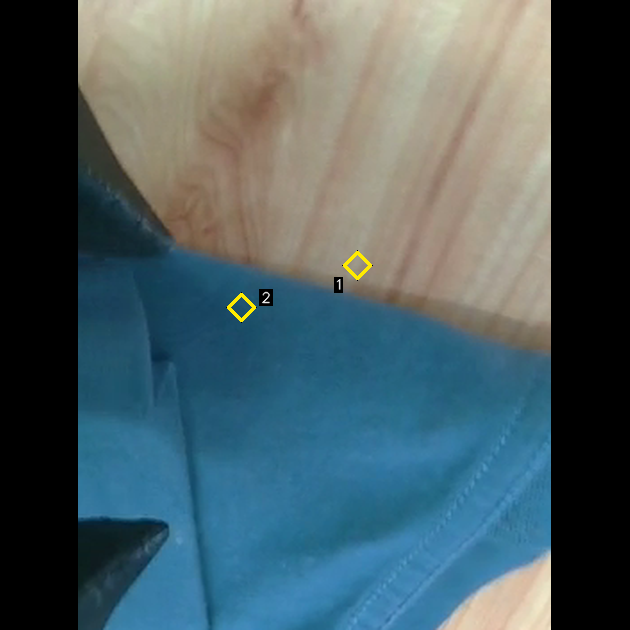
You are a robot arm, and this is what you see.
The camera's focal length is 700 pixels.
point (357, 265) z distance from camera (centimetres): 15.7
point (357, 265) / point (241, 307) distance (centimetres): 2.7
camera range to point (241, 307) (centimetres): 15.7
